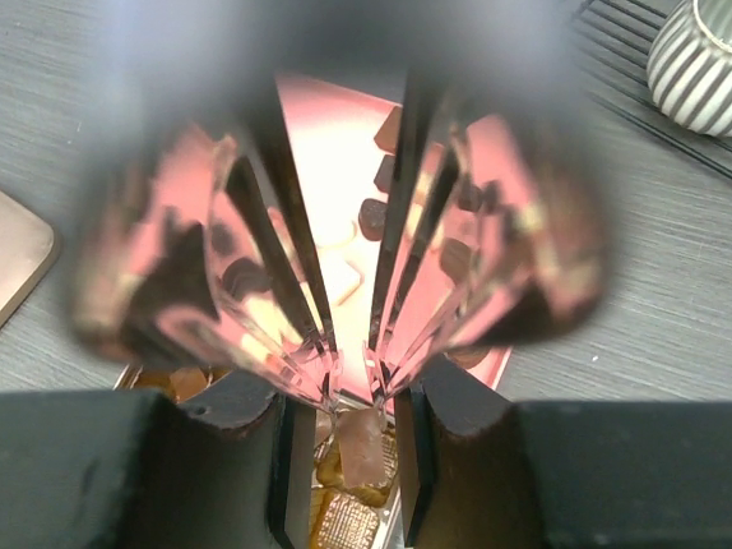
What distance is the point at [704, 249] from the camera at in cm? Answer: About 33.6cm.
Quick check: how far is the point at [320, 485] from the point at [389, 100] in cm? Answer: Around 29.8cm.
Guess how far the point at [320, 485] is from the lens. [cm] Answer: That's 30.7cm.
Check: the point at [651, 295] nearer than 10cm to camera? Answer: nope
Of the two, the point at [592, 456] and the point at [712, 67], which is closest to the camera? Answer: The nearer one is the point at [592, 456].
